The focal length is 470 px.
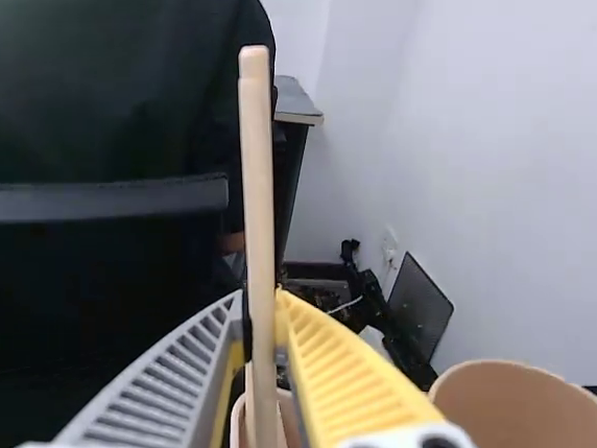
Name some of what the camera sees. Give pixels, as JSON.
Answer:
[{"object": "chopstick", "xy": [257, 170]}]

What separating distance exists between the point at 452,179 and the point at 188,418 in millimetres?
1031

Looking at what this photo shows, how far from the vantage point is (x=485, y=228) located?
94.2 centimetres

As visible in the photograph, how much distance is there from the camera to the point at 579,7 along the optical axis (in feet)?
2.435

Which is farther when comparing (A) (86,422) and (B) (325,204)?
(B) (325,204)

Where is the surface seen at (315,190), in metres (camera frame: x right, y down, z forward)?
(0.056, -0.109, 1.541)

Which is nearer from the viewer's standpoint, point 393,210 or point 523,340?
point 523,340

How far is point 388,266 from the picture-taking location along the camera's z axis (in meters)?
1.312

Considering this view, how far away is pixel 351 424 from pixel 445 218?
3.401ft

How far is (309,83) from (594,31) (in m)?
0.842

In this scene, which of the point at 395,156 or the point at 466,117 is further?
the point at 395,156

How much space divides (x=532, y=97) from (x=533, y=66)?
54 mm

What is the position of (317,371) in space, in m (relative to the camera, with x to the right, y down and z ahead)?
(0.004, 0.030, 0.097)

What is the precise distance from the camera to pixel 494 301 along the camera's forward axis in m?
0.923

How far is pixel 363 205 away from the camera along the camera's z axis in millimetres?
1495

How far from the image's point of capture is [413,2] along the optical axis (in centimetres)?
123.7

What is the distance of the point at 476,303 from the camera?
974 mm

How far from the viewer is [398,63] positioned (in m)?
1.292
